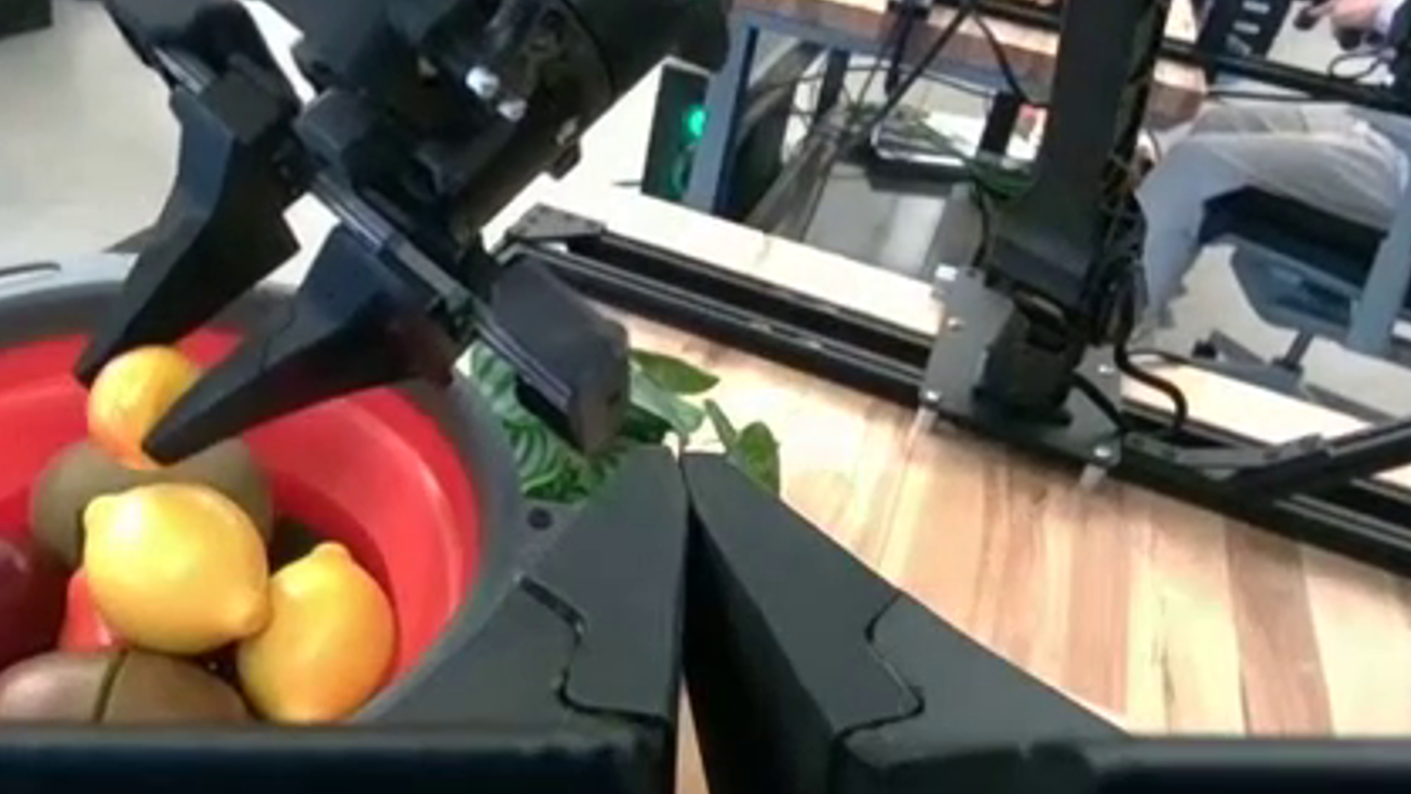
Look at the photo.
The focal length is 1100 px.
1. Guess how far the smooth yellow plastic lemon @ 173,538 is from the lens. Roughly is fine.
Approximately 28 centimetres.
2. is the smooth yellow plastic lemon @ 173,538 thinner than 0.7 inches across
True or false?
False.
